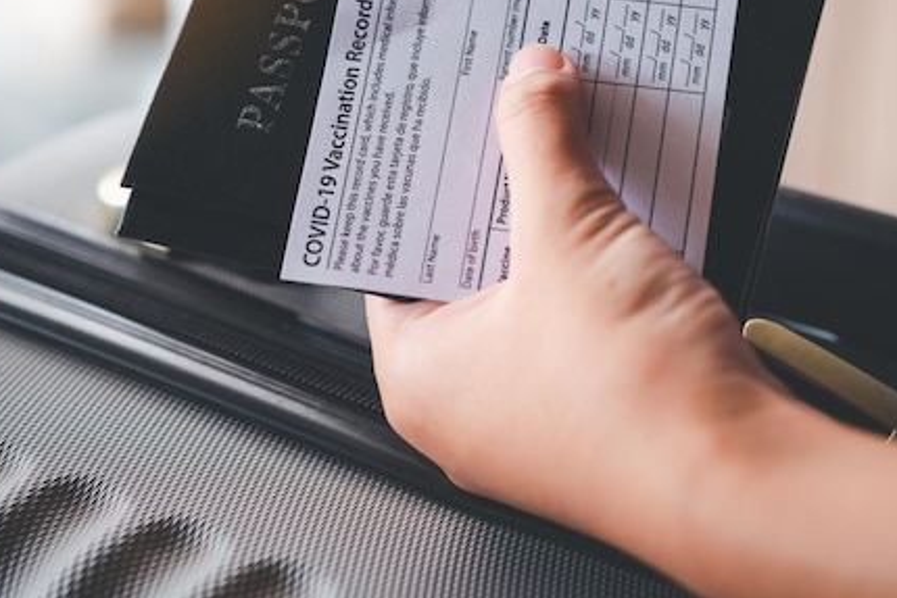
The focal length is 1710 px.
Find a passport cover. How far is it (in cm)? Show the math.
Position in the image: (282, 46)
Endpoints: (170, 59), (802, 71)
Size in the image = sqrt((802 - 170)^2 + (71 - 59)^2) = 632 px
Actual size: about 13.2 cm
Depth = focal length * actual size / size in the image = 1710 * 13.2 / 632 = 35.7 cm
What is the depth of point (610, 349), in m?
0.31
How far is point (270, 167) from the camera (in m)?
0.35
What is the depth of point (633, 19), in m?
0.35
